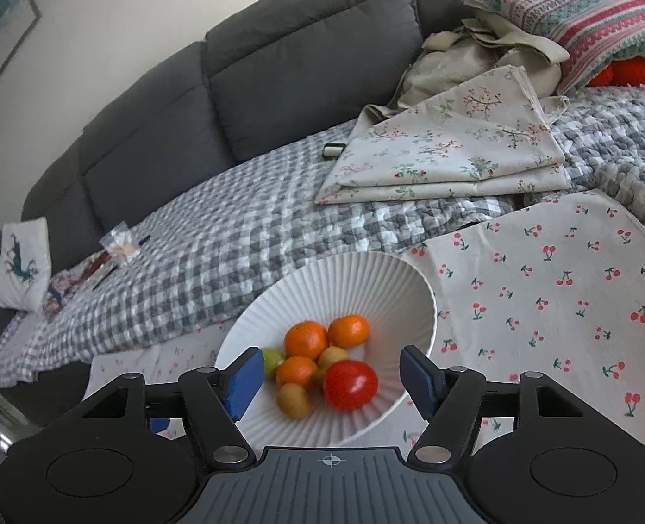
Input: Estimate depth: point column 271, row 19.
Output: 72.1 centimetres
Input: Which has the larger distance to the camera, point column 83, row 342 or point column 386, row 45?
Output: point column 386, row 45
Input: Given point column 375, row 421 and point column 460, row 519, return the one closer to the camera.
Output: point column 460, row 519
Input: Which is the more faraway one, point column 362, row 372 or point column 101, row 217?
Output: point column 101, row 217
